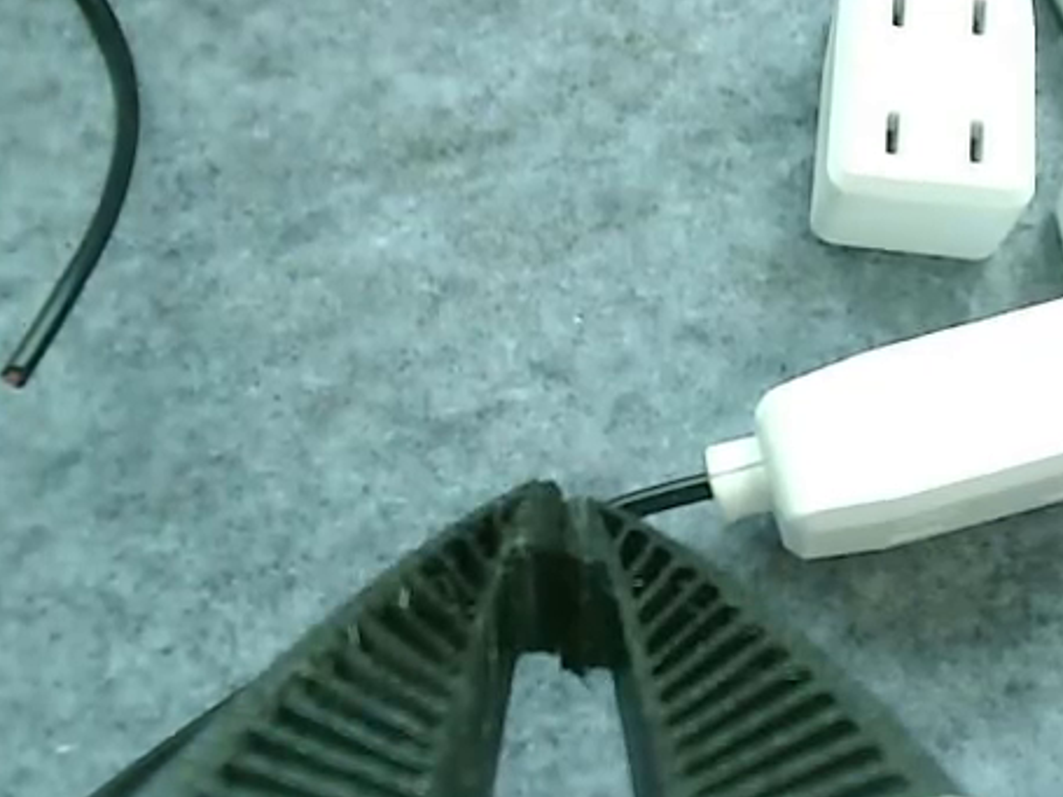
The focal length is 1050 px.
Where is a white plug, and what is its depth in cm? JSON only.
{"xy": [928, 78], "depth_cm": 15.4}
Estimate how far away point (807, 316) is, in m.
0.163
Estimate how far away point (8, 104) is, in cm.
18.4
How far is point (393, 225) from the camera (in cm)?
17.2
